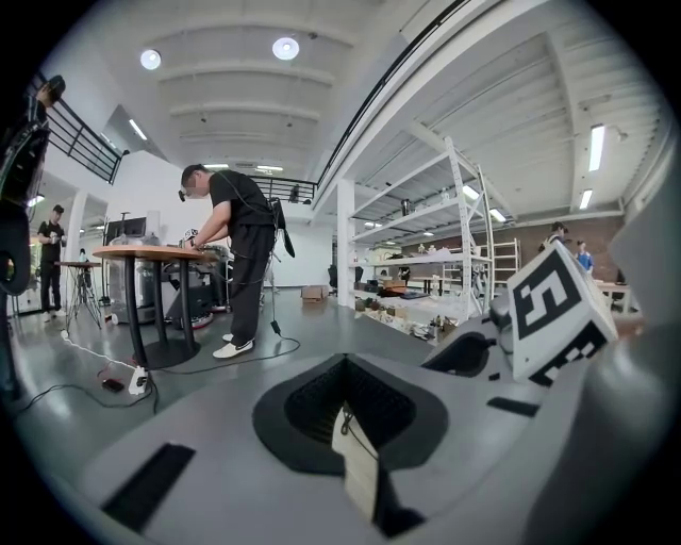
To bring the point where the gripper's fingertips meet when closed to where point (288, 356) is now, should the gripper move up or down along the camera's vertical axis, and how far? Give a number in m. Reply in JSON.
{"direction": "down", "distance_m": 0.562}

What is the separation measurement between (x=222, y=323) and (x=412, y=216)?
2.433 meters

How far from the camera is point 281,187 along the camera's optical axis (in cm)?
481.7

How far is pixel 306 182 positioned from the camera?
473.5 cm

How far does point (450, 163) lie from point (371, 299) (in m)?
2.219

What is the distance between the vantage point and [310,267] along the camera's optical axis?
5867 millimetres

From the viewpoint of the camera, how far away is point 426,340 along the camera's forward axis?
4.844 ft

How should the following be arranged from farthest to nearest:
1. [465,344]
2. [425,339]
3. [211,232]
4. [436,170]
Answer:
1. [425,339]
2. [436,170]
3. [211,232]
4. [465,344]

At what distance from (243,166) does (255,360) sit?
26.448ft

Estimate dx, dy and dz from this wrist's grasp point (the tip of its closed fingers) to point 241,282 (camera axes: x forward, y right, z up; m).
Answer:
(0.855, -0.679, -0.003)

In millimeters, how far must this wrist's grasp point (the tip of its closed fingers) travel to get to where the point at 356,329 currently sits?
1678

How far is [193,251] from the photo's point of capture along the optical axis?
75.7 cm

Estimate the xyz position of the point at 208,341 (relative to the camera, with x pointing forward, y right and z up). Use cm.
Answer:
(114.1, -121.2, -60.8)

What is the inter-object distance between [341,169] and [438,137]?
5.758 ft

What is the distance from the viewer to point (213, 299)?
6.587 feet

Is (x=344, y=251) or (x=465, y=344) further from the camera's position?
(x=344, y=251)

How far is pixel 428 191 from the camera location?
1668mm

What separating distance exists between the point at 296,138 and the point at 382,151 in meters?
4.572

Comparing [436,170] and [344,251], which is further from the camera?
[344,251]

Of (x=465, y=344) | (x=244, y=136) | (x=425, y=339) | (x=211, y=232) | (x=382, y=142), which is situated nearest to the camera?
(x=465, y=344)

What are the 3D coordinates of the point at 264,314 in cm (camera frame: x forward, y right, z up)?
(216.9, -113.0, -58.9)

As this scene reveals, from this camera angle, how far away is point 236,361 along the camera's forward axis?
0.926 m

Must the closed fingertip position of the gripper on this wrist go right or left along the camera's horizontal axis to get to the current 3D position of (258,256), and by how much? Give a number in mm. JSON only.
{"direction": "left", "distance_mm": 587}

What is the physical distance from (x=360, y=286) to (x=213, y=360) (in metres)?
2.057

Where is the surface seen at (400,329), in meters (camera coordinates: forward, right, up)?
(1.895, 0.736, -0.697)

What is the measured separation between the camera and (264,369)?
0.884 metres

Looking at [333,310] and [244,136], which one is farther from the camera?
[244,136]
